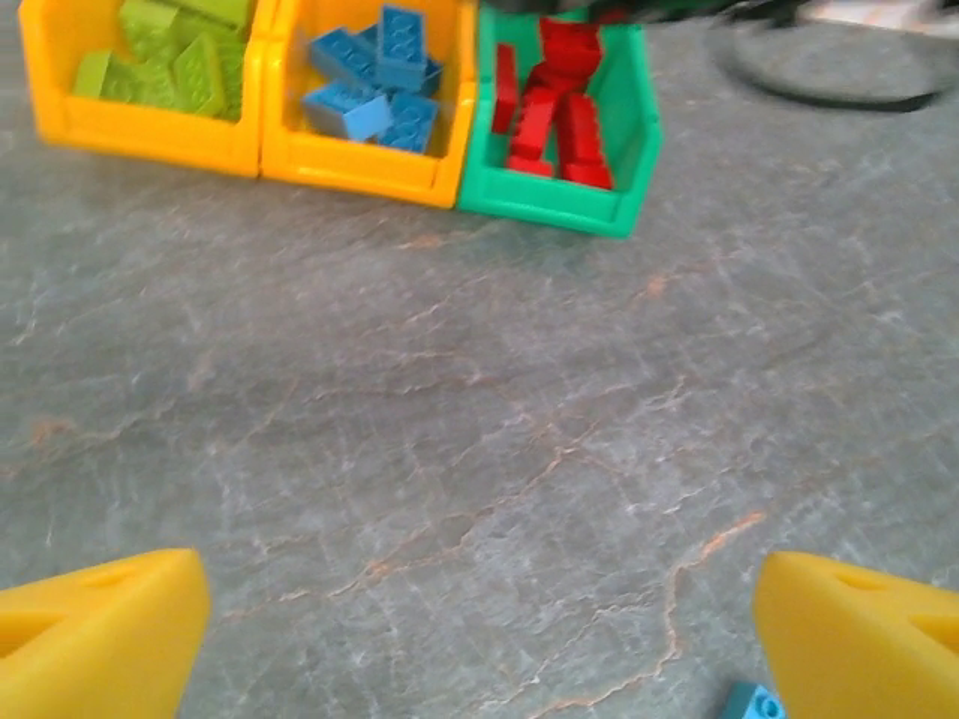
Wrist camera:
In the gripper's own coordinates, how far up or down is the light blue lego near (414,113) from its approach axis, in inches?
2.0 up
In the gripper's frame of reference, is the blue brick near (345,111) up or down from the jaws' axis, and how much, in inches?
2.1 up
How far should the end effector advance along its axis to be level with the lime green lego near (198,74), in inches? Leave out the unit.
14.0
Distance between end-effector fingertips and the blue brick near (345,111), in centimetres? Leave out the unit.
33.8
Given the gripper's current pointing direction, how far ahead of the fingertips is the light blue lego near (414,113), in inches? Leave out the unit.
14.3
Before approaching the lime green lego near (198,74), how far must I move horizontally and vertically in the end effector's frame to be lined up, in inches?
7.3 to the left; 2.9 up
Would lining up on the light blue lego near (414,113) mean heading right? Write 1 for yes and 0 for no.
0
